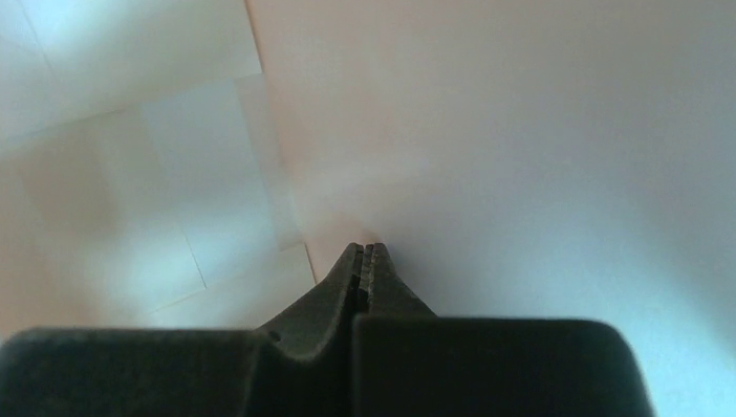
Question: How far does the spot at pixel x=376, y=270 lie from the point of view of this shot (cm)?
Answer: 11.4

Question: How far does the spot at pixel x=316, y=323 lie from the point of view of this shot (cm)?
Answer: 8.2

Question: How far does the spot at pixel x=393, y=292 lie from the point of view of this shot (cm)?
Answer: 9.9

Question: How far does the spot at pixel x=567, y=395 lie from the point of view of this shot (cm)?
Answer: 3.0

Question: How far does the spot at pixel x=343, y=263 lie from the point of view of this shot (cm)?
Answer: 12.3

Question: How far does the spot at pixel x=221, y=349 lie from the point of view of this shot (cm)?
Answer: 3.3

